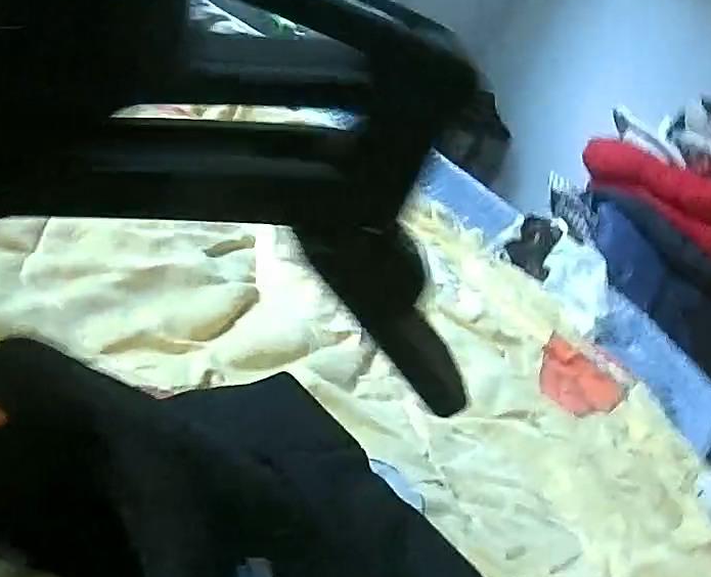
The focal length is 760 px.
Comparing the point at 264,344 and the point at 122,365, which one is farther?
the point at 264,344

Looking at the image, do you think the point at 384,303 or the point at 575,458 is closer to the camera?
the point at 384,303

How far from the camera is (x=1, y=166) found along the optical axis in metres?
0.109

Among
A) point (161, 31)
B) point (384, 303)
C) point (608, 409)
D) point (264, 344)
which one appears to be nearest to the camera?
point (161, 31)

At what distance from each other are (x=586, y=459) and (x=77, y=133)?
0.424m

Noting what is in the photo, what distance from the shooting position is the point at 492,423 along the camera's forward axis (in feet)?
1.400

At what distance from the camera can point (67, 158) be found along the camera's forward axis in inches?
4.45

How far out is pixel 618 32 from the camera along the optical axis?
8.859ft

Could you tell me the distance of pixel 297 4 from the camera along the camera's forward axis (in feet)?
0.370

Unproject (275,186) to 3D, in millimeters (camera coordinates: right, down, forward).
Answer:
(-13, -17, 124)

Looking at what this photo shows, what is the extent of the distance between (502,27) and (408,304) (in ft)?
10.334

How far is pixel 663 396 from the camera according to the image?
96.9 cm

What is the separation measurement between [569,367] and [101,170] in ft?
1.830

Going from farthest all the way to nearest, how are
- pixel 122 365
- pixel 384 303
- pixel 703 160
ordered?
1. pixel 703 160
2. pixel 122 365
3. pixel 384 303

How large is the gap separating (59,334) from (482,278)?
0.490 meters

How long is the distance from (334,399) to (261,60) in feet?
0.778

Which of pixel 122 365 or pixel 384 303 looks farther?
pixel 122 365

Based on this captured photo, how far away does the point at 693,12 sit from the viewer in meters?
2.511

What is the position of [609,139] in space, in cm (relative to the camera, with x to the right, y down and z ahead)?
(74.3, -44.0, 211.3)

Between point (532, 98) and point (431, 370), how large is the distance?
2.956m

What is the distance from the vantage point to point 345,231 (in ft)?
0.432

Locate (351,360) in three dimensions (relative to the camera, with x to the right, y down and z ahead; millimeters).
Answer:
(-2, 36, 389)

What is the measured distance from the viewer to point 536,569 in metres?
0.317
